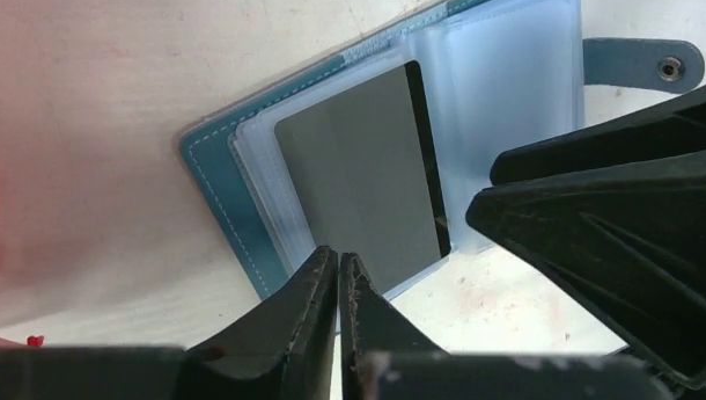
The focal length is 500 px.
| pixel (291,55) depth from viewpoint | 155 mm |
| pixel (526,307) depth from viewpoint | 280 mm |
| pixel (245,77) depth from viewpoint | 151 mm |
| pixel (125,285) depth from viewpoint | 155 mm |
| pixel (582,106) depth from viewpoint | 224 mm |
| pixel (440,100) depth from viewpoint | 187 mm |
